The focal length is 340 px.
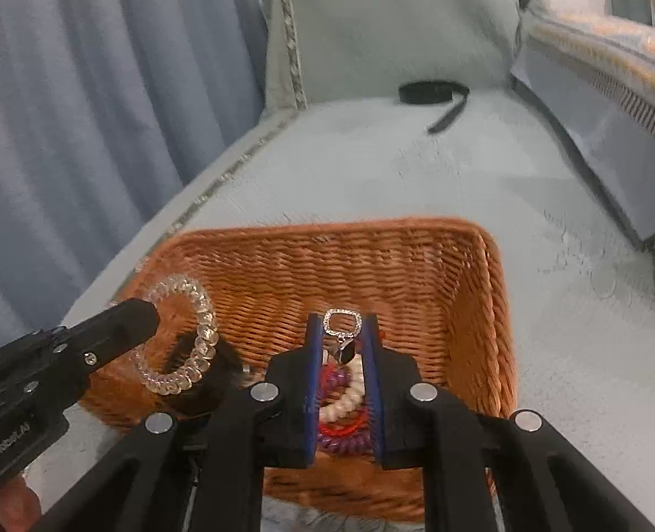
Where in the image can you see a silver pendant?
[342, 328]

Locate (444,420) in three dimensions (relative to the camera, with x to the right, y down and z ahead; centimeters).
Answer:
(2.6, 3.6, 6.9)

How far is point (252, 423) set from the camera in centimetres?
7.0

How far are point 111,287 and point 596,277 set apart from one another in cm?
58.1

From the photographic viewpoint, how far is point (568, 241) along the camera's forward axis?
0.29 m

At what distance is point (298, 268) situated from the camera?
283 millimetres

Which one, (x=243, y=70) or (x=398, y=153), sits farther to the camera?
(x=243, y=70)

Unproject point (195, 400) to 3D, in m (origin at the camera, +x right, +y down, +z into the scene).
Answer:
(-0.082, 0.085, 0.191)

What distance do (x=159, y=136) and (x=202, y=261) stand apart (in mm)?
499

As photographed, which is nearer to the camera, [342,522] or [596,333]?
[342,522]

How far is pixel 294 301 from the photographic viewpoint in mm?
289

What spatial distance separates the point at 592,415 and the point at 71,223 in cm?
76.8

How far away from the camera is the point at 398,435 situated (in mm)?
71

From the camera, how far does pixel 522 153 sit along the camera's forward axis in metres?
0.45

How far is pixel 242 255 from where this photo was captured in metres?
0.30

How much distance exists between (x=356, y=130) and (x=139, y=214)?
19.16 inches

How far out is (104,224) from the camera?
1.872ft

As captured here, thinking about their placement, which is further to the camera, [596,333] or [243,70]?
[243,70]
